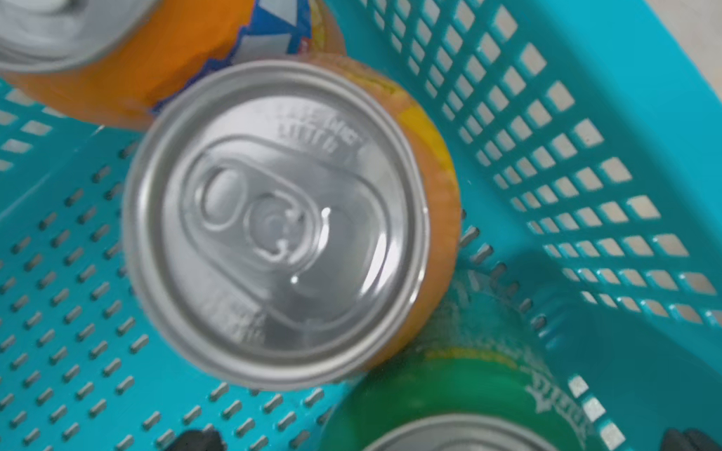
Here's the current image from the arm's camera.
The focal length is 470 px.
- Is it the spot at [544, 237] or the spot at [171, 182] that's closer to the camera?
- The spot at [171, 182].
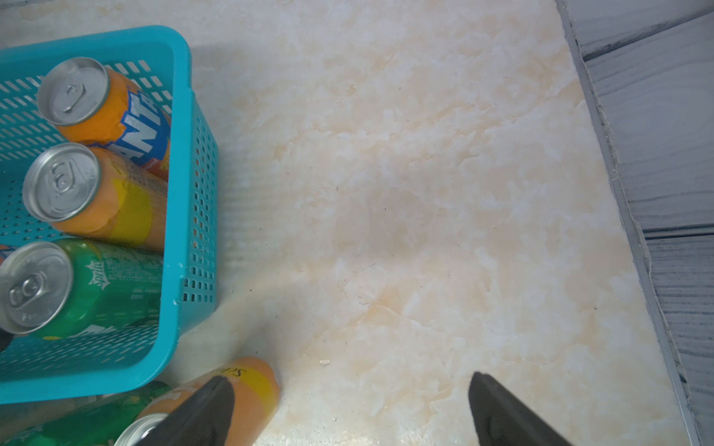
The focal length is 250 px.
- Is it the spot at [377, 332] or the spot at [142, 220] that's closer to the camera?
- The spot at [142, 220].
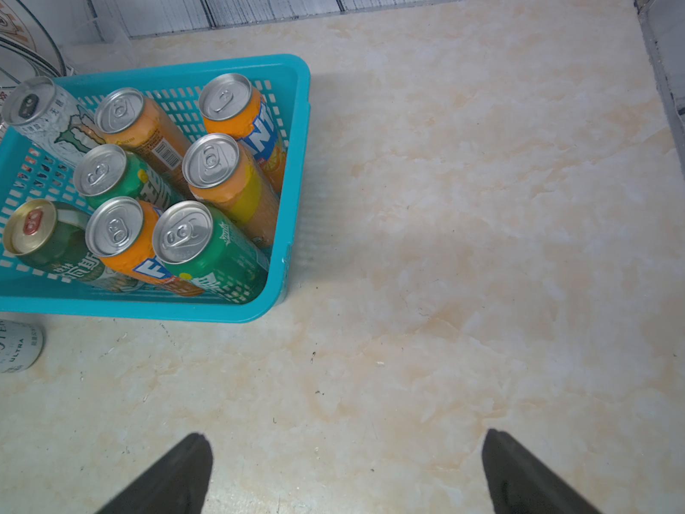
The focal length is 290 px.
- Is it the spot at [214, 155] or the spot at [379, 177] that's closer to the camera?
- The spot at [214, 155].
